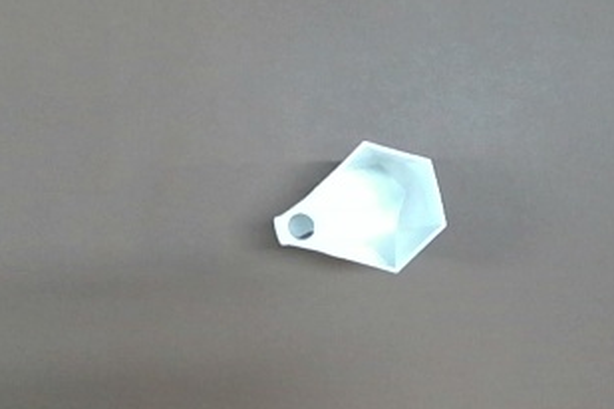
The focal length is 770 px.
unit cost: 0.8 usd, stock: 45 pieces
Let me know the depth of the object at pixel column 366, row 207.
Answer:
54.6 cm
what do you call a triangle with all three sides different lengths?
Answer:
it's called a scalene triangle.
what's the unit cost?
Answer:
0.8 usd
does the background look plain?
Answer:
yes, it's plain
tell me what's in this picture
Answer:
a white, hollow, angular piece that looks like a scoop, with a round hole at its narrow end, sits on a plain greyish-brown surface.
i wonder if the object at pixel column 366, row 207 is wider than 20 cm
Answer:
No
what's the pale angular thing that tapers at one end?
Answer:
it's a hollow white piece that looks like a small scoop.
